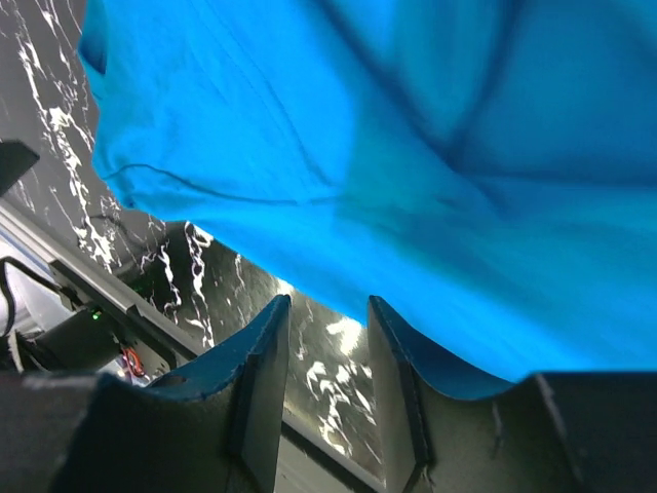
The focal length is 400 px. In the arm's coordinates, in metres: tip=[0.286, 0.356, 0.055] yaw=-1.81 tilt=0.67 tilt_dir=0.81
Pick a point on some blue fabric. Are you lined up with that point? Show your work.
Blue fabric: pixel (446, 158)
Going straight down, the gripper lands at: (375, 260)
Error right in the picture ≈ 0.026 m
Error up in the picture ≈ 0.051 m
Picture right, in the arm's axes = (cos(yaw), sin(yaw)) = (cos(-1.81), sin(-1.81)) = (-0.237, -0.972)
Picture up, in the arm's axes = (-sin(yaw), cos(yaw)) = (0.972, -0.237)
Move = error right × picture right + error up × picture up = 0.026 × (-0.237, -0.972) + 0.051 × (0.972, -0.237) = (0.043, -0.037) m
New position = tip + move = (0.286, 0.356) + (0.043, -0.037) = (0.329, 0.319) m
Length of the move = √(0.043² + (-0.037)²) = 0.057 m
Lined up (within 0.02 m)? 0.057 ≥ 0.02, so no
